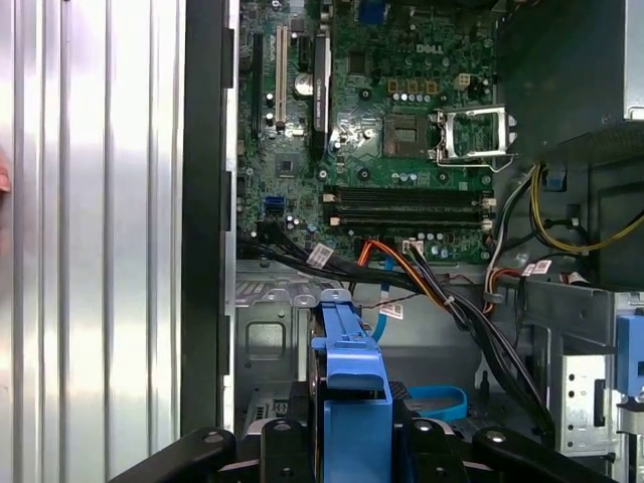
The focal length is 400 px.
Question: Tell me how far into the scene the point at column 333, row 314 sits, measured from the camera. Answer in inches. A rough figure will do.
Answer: The camera is 8 in from the point at column 333, row 314.

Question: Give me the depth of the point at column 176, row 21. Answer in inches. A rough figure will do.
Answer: Close to 15 in.

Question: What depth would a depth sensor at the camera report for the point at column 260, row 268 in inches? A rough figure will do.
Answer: I'd say 15 in.

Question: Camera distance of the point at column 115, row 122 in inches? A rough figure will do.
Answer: Roughly 15 in.

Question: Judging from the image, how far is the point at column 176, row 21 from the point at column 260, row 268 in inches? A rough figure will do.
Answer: They're about 10 in apart.

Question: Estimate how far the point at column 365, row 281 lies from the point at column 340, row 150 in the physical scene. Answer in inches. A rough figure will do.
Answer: I get 5 in.

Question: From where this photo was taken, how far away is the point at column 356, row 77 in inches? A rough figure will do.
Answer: It's roughly 15 in from the lens.

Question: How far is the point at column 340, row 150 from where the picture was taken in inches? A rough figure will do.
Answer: Maybe 15 in.

